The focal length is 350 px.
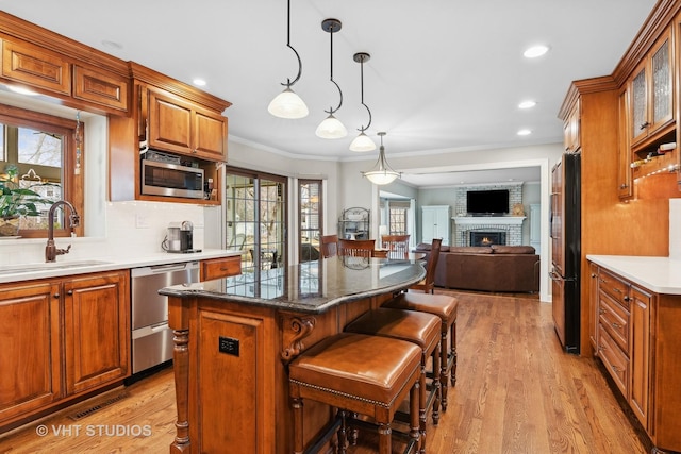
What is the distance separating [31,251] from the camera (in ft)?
8.32

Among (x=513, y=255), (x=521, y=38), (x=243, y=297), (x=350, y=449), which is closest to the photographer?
(x=243, y=297)

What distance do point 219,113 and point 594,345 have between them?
159 inches

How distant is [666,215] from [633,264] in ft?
2.78

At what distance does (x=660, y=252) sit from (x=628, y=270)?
1.20 m

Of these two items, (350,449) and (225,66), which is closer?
(350,449)

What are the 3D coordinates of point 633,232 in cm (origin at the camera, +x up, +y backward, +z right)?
(-5, -303, 252)

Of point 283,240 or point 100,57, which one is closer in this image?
point 100,57

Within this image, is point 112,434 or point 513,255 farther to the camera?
point 513,255

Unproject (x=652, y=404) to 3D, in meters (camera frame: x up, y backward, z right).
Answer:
(-0.89, -1.76, 1.56)

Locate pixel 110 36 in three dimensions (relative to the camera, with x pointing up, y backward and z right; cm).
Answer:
(130, -240, -157)

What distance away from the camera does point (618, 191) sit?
3018mm

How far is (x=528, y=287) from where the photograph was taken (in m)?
5.74

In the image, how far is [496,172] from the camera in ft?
29.1

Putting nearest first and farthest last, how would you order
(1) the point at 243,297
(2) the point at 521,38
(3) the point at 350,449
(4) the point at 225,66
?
(1) the point at 243,297
(3) the point at 350,449
(2) the point at 521,38
(4) the point at 225,66

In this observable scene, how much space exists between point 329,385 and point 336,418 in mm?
656

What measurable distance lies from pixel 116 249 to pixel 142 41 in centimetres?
170

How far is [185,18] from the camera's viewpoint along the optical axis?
2.19 m

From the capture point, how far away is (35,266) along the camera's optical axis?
95.7 inches

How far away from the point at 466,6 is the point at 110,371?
3.31 metres

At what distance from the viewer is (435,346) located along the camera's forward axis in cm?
199

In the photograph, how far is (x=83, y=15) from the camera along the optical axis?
2.15 metres

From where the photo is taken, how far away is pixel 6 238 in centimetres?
246
